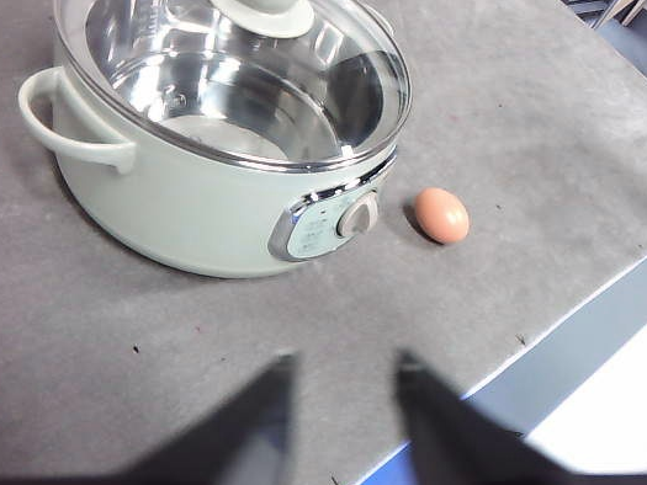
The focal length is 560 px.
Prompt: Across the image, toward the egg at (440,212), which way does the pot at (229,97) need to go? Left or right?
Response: right

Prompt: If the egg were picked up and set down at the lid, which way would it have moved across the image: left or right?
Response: left

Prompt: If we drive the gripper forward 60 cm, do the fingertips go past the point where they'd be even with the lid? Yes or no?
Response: Yes

